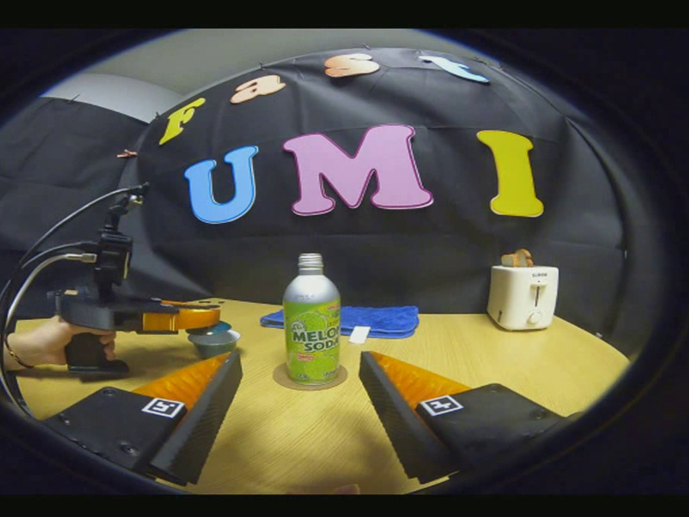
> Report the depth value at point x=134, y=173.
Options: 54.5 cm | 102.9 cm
54.5 cm
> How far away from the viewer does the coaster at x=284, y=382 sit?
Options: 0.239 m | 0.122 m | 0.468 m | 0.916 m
0.239 m
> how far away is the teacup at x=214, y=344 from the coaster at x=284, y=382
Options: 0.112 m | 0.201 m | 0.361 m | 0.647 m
0.112 m
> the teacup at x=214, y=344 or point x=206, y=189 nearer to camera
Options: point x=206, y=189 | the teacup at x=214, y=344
the teacup at x=214, y=344
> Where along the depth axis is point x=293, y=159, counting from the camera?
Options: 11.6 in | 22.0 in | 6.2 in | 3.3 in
22.0 in
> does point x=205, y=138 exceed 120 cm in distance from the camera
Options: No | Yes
No
